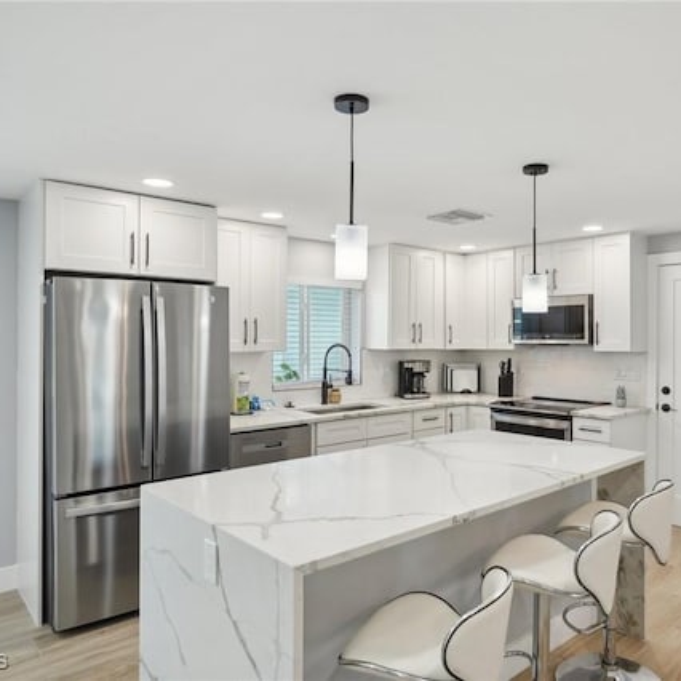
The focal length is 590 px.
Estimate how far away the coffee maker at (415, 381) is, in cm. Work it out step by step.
Edges: (413, 359), (413, 398)
Real size ~ 36.0 cm
Apparent size = 398 - 359 = 39 px
Depth = focal length * real size / apparent size = 590 * 36.0 / 39 = 544.6 cm
